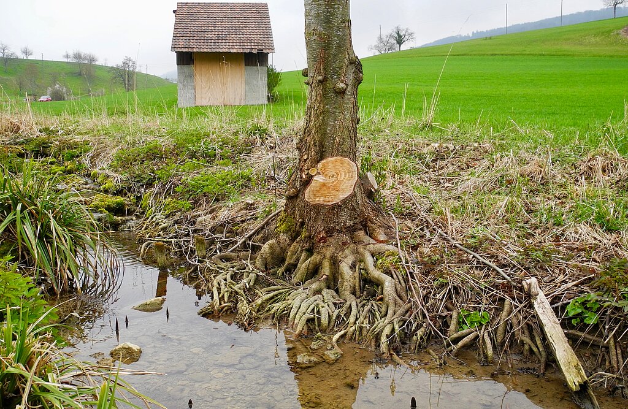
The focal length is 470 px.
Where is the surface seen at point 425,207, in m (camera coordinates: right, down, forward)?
(1.38, 0.04, 5.82)

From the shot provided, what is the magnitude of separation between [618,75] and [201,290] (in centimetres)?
2928

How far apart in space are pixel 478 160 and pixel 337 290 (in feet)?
13.6

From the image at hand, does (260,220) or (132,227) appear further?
(132,227)

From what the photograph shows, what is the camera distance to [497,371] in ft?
12.2

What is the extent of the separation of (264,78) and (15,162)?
51.6 ft

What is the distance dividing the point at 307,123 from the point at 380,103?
13.3 metres

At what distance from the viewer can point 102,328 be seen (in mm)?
4441

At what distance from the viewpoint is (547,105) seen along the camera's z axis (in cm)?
1596

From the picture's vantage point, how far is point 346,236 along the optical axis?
5.03 m

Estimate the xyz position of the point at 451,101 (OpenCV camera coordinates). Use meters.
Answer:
(5.21, -3.90, 17.84)

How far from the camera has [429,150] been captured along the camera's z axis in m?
8.14

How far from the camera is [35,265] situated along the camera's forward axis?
460 centimetres

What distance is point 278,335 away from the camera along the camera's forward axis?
436 cm

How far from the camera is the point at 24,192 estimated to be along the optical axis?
4812 mm

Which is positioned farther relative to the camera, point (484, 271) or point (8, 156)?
point (8, 156)

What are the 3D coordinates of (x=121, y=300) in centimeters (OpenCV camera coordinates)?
(-210, 104, 514)

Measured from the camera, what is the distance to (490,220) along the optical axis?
5363mm

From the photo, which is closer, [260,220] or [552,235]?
[552,235]

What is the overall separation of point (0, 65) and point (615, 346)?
77.4 meters

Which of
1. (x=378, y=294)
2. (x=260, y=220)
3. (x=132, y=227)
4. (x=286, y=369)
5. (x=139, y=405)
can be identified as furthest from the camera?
(x=132, y=227)

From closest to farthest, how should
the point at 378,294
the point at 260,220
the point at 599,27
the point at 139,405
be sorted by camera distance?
1. the point at 139,405
2. the point at 378,294
3. the point at 260,220
4. the point at 599,27

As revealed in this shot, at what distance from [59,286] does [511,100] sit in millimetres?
17018
